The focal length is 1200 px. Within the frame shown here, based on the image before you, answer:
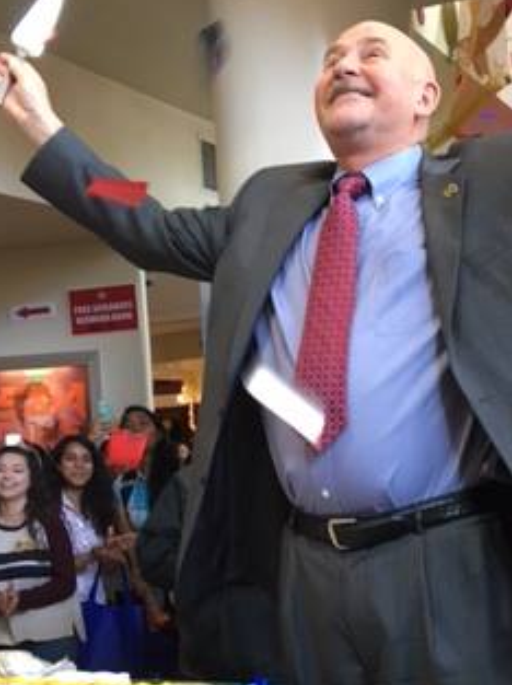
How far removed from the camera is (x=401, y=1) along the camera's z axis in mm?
4431

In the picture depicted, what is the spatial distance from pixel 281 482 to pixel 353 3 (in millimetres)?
2790

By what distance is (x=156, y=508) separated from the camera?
4.07 metres

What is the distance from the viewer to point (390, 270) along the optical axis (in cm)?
178

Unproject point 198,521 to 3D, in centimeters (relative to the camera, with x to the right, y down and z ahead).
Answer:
(-9, 28, 188)

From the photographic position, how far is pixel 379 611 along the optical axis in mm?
1661

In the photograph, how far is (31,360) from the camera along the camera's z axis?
762cm

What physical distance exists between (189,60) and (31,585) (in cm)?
340

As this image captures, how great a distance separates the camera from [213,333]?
1902mm

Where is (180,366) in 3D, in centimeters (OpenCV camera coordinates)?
(-114, 37, 1820)

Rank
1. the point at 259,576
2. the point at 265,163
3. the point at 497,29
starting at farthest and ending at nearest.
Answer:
the point at 497,29
the point at 265,163
the point at 259,576

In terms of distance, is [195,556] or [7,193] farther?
[7,193]

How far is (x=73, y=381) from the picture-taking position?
24.9 feet

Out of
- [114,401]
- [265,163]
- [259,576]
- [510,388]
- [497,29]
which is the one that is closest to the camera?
[510,388]

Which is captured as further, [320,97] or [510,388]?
[320,97]

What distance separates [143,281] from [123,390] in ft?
2.38

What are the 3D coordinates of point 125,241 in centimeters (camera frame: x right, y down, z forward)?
(-22, -17, 207)

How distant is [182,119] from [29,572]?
14.5ft

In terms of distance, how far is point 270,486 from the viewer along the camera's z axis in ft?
6.33

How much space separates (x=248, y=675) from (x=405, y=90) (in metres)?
0.97

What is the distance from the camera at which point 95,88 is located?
268 inches

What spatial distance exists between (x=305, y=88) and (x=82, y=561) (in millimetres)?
1849

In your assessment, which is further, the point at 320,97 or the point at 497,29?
the point at 497,29
